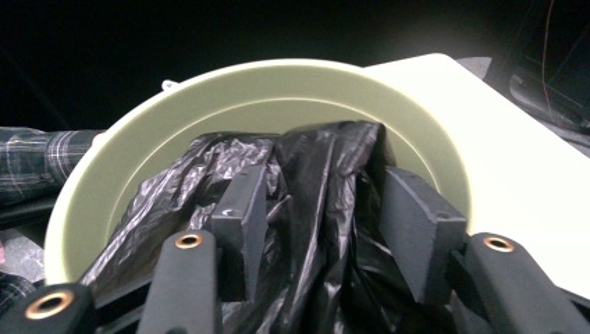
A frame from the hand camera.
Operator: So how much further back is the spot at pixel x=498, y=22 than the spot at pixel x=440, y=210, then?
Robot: Roughly 1.233 m
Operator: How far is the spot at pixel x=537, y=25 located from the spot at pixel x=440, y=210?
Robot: Roughly 1.625 m
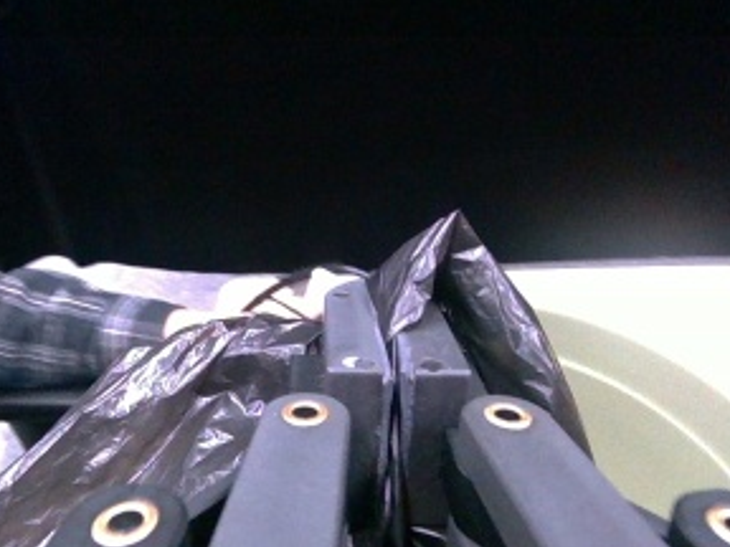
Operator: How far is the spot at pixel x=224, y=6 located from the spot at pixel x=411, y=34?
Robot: Roughly 0.362 m
